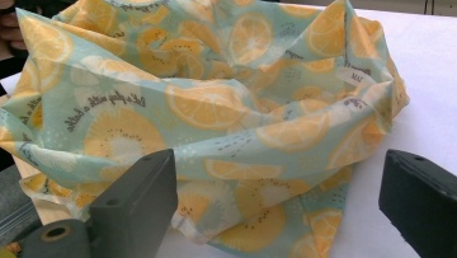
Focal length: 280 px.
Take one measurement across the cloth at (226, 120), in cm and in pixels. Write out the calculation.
Physical size ≈ 25.3 cm
Endpoints: (18, 81), (376, 148)
Size in pixels = √((376 − 18)² + (148 − 81)²) = 364 px
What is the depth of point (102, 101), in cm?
16.6
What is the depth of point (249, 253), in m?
0.167
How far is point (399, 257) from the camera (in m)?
0.164
